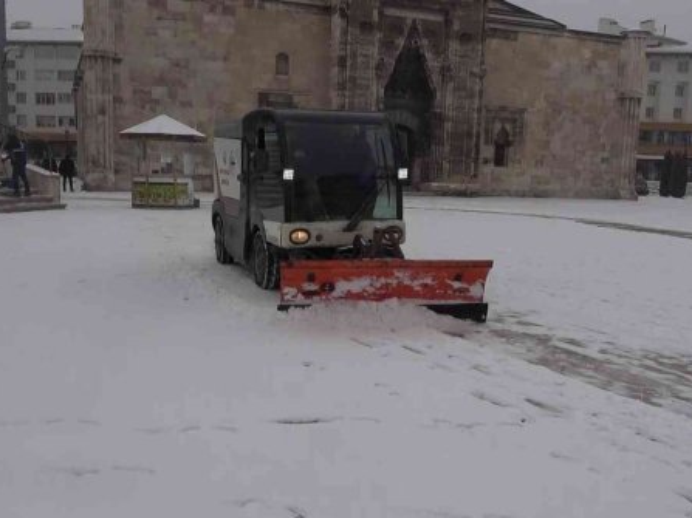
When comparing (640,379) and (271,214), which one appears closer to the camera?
(640,379)

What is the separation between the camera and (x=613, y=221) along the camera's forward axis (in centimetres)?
2277

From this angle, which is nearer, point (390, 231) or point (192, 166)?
point (390, 231)

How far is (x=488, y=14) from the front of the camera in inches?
1345

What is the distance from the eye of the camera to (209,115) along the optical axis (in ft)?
97.4

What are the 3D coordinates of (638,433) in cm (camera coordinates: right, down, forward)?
(191, 114, 470)

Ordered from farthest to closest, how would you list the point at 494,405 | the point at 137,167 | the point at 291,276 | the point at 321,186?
the point at 137,167 > the point at 321,186 > the point at 291,276 > the point at 494,405

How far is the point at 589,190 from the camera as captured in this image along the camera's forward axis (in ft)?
122

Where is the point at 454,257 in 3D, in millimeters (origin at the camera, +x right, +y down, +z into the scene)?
(1856, -27, 12402)

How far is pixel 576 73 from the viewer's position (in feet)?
119

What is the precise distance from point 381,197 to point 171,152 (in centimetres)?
2239

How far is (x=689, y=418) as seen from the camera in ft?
16.7

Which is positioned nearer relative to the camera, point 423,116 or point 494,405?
point 494,405

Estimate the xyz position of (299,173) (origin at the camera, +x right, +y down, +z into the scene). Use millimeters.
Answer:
(-543, -995, 8497)

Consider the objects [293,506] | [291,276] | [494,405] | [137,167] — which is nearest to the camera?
[293,506]

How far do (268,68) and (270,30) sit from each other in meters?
1.58

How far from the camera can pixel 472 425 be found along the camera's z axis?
4719mm

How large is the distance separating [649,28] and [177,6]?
2594 inches

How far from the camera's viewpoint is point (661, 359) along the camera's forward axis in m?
6.64

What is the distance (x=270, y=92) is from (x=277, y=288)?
22782 millimetres

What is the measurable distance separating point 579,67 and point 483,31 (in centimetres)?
618

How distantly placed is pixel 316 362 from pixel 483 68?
3017cm

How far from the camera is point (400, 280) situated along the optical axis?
7482 mm
